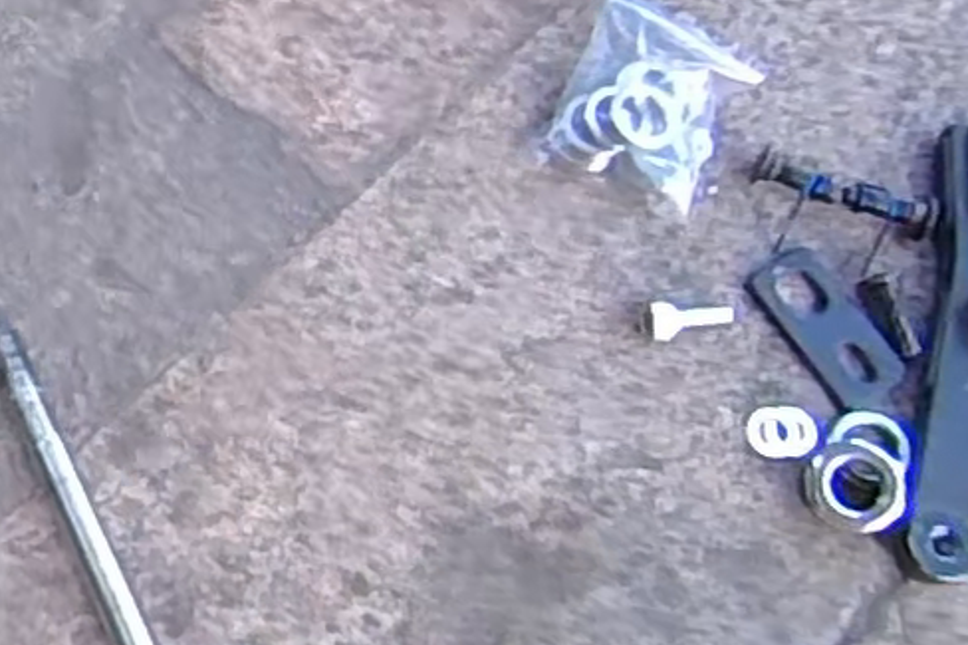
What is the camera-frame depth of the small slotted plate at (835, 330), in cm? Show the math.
Edge pixels: (769, 254), (891, 412)
Real size parallel to the image plane ≈ 6.4 cm
Size in pixels = √((891 − 769)² + (412 − 254)²) = 200 px
Focal length ≈ 1260 px
Distance = focal length × real size ÷ size in pixels = 1260 × 6.4 ÷ 200 = 40.3 cm
